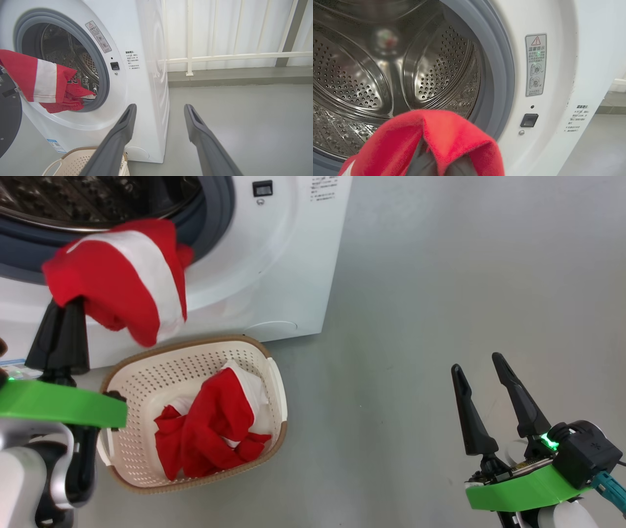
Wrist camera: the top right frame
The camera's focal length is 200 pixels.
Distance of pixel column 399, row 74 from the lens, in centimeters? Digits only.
56.6

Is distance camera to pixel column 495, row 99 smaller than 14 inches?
Yes.

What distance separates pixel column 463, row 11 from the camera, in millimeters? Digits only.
198

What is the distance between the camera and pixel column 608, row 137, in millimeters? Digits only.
1311

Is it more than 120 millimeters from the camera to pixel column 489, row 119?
Yes.

